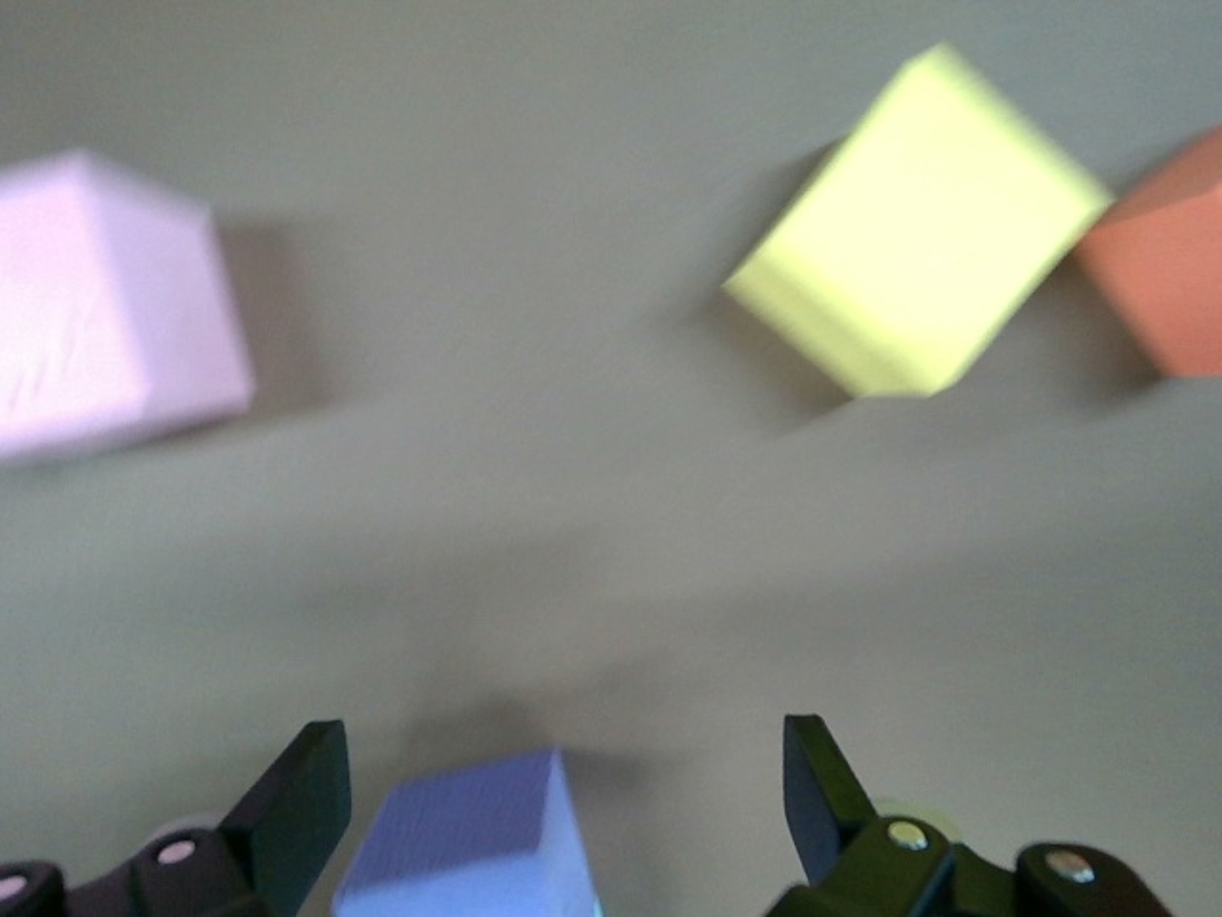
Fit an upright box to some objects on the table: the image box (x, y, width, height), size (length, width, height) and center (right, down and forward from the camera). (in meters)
- yellow cube: [726, 44, 385, 351]; [0.113, 0.069, 0.060]; [0.095, -0.072, 0.213] m

